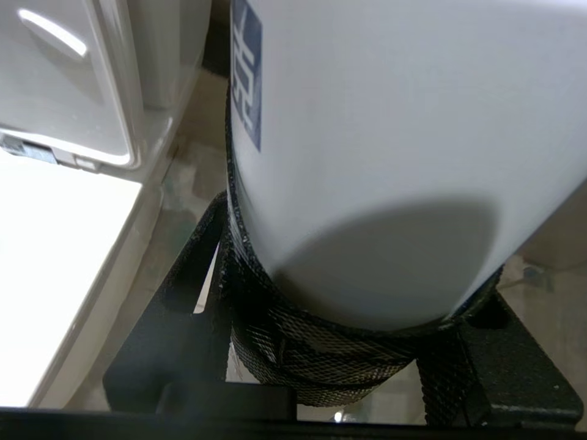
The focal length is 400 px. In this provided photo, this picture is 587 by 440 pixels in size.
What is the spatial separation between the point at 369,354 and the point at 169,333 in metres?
0.040

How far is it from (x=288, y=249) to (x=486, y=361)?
0.043 metres

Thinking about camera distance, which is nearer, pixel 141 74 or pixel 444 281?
pixel 444 281

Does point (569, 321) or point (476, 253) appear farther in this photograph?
point (569, 321)

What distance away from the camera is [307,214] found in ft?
0.199

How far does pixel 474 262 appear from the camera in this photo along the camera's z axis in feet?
0.207

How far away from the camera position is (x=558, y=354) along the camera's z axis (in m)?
0.955

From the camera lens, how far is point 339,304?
0.235 ft

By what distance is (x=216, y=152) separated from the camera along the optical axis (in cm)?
92.8

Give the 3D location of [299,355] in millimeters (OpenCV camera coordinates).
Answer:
(1, 29, 85)

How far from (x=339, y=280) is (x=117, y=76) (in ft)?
0.953

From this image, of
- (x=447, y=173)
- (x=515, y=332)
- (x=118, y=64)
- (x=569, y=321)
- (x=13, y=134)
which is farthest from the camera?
(x=569, y=321)

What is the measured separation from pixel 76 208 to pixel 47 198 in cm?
3.0

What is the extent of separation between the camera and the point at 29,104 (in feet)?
1.096

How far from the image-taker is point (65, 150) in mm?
381

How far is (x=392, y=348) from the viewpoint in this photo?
0.078 m

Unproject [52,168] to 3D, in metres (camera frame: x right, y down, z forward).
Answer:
(-0.256, -0.054, 0.406)

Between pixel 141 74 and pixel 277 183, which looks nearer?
pixel 277 183

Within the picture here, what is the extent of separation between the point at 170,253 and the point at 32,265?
43.8cm

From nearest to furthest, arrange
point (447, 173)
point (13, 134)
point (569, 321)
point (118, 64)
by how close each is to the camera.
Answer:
point (447, 173) < point (118, 64) < point (13, 134) < point (569, 321)

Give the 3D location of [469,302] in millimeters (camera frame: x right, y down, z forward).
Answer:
(33, 15, 74)

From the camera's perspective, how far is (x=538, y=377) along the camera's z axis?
0.235 ft

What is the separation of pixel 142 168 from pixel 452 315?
1.339 ft
